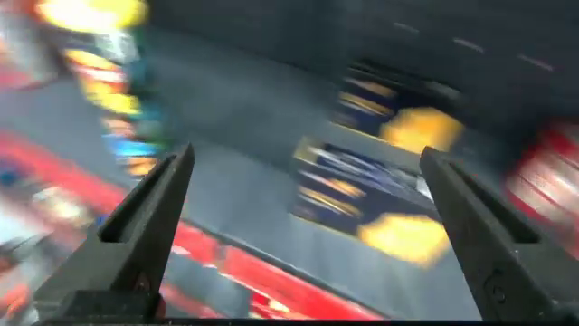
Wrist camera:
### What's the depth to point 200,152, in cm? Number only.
41.7

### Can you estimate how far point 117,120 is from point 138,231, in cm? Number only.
26.6

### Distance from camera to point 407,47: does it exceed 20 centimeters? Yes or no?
Yes

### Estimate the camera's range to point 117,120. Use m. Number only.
0.300

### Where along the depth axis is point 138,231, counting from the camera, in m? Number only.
0.078

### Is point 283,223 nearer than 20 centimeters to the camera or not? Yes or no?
No

